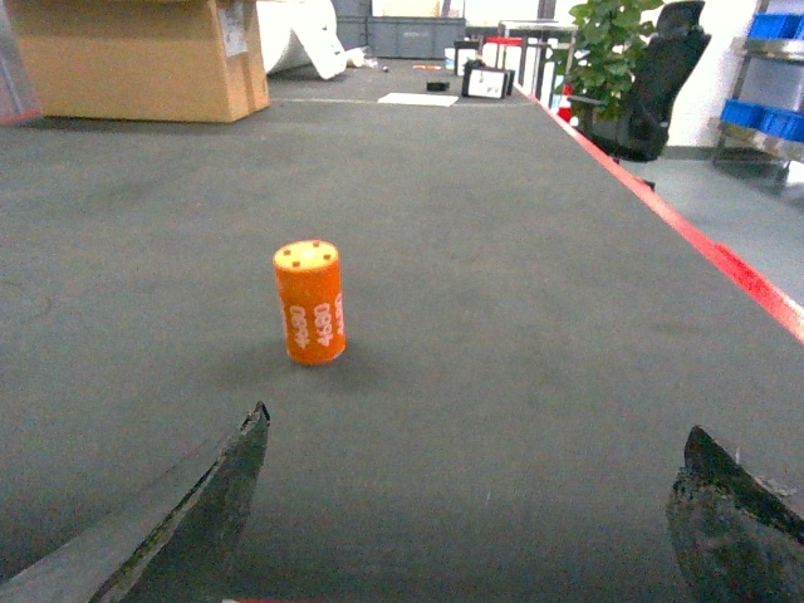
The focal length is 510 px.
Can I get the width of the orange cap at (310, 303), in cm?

4.2 centimetres

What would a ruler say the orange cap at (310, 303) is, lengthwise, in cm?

9.2 centimetres

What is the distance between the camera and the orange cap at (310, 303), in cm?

34.7 centimetres

